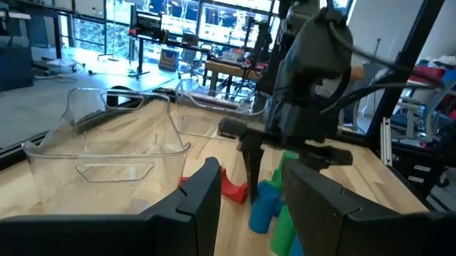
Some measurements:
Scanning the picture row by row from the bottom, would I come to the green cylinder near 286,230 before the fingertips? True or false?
True.

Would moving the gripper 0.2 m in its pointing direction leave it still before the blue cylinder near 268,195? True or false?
false

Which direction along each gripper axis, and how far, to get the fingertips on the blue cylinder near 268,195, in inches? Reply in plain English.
The hand-frame displacement from the fingertips to the blue cylinder near 268,195 is 1.5 in right, 5.1 in down and 6.3 in forward.

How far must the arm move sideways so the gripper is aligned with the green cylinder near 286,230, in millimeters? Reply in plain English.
The lateral move that lines the hand up with the green cylinder near 286,230 is 54 mm right.

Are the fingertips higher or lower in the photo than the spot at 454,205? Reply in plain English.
The fingertips are higher in the photo.

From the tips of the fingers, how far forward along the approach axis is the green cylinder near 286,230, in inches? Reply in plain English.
The fingertips would draw even with the green cylinder near 286,230 after a forward move of 4.5 in.

